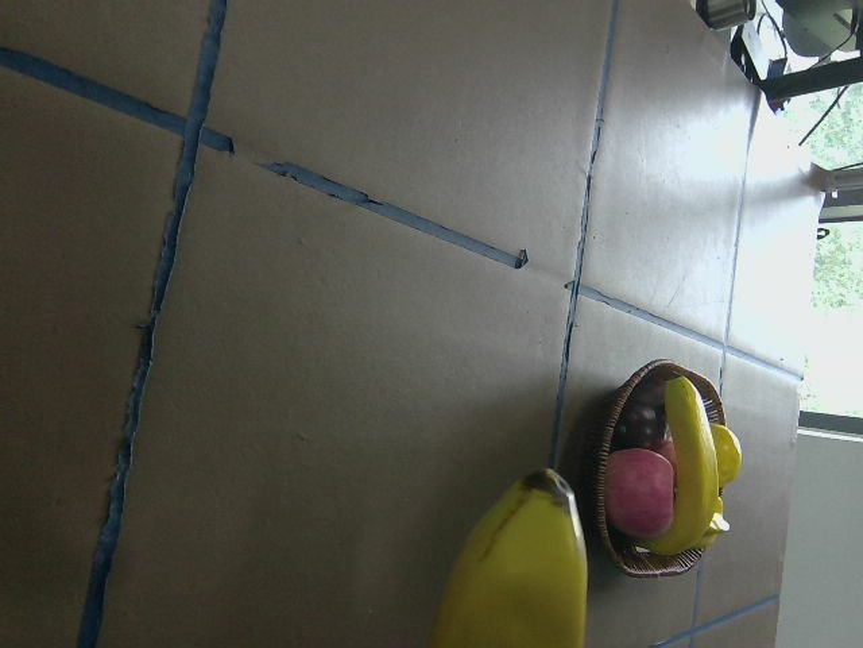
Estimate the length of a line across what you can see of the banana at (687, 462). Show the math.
True size ~ 15.5 cm
Edges: (672, 553), (699, 395)
Size in pixels = sqrt((699 - 672)**2 + (553 - 395)**2) = 160 px
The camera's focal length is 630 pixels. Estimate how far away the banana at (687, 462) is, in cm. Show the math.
Depth = focal length * true size / size in pixels = 630 * 15.5 / 160 = 61.0 cm
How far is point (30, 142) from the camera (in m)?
0.291
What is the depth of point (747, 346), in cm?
95.9
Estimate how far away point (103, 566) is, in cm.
32.0
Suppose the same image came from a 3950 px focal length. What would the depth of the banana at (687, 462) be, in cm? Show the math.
Depth = focal length * true size / size in pixels = 3950 * 15.5 / 160 = 382.7 cm
